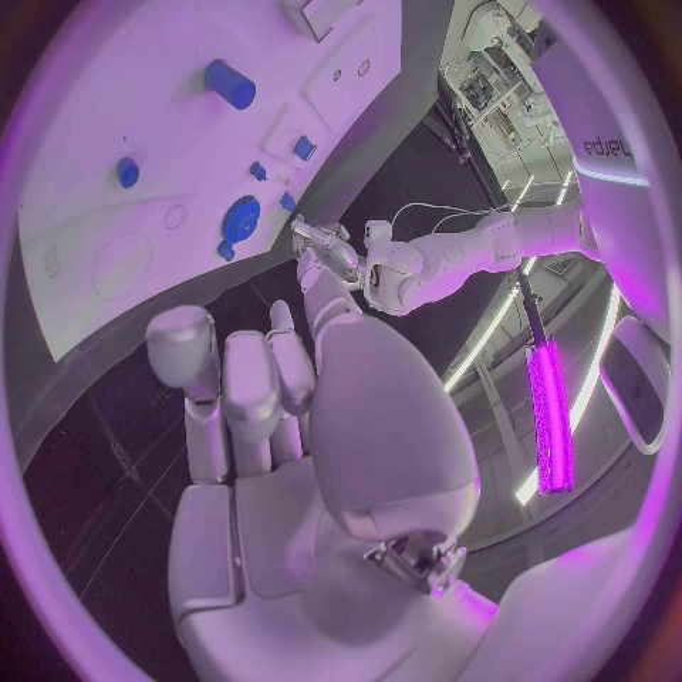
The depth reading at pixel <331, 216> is 61.9 centimeters.
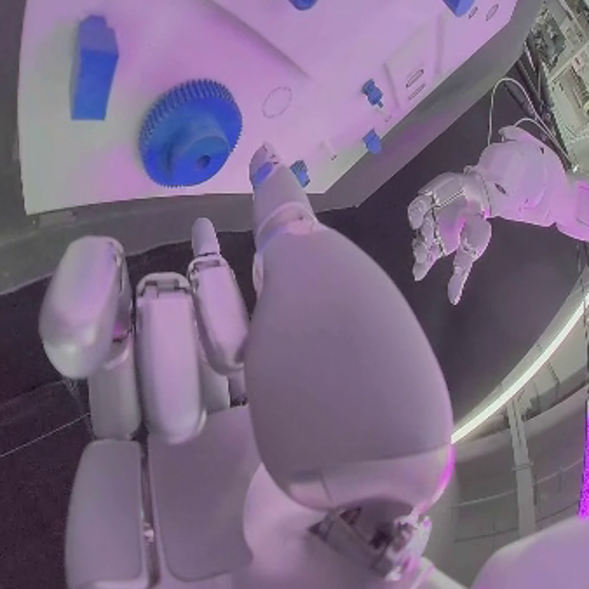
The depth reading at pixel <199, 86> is 8.8 centimeters.
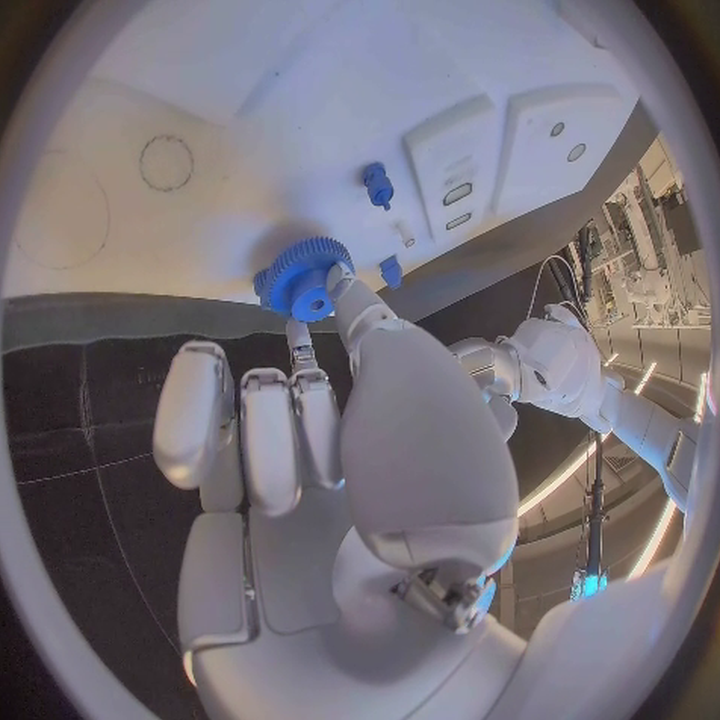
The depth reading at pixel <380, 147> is 8.3 centimeters.
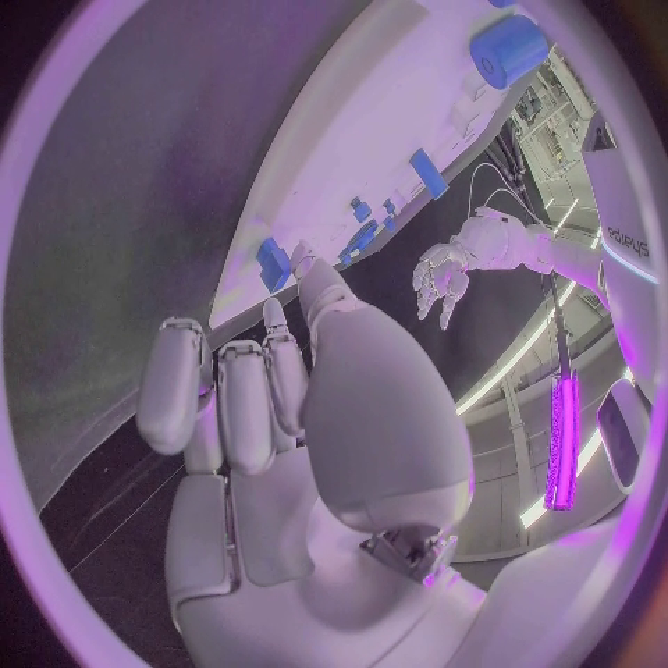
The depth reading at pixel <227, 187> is 6.8 centimeters.
